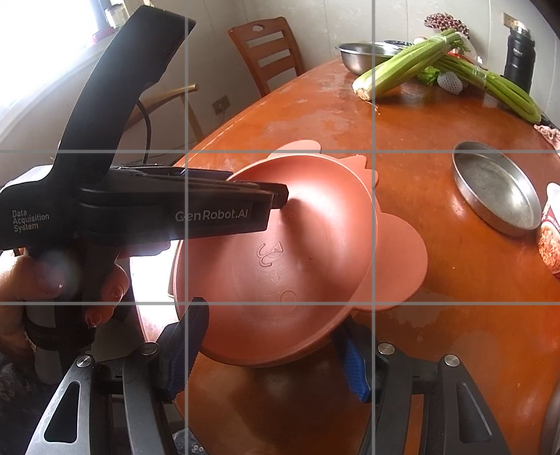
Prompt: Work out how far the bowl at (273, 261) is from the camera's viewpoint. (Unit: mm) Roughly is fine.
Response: 147

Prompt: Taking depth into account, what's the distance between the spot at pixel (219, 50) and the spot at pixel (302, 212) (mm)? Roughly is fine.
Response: 1217

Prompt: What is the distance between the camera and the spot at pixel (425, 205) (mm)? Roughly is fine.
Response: 194

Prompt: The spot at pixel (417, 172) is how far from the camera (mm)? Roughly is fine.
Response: 222

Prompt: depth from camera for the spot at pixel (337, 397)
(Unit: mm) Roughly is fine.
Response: 116

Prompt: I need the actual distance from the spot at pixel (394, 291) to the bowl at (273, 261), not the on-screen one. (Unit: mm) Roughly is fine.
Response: 79

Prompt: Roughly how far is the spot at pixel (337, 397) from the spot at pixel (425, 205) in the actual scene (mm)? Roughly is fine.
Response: 180

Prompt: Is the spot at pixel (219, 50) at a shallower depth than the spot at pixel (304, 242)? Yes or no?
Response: No.

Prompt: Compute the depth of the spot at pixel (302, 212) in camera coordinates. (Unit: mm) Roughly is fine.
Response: 156

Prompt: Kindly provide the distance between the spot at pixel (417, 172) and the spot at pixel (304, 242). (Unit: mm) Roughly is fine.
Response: 170

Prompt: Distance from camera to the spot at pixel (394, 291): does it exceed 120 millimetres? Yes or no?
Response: No.

